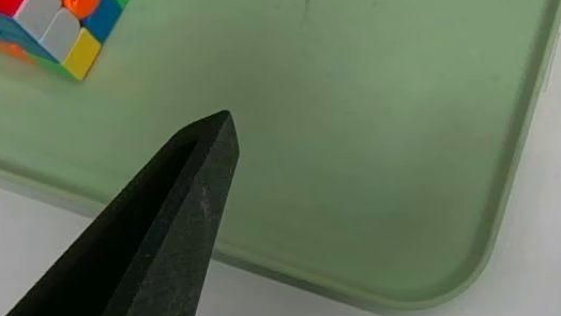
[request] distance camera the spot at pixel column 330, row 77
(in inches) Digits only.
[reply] 11.9
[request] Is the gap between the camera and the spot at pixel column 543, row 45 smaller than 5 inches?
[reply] nope
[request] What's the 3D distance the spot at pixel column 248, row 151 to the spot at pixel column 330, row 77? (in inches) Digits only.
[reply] 1.8
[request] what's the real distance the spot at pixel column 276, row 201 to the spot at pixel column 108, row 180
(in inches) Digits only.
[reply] 2.7
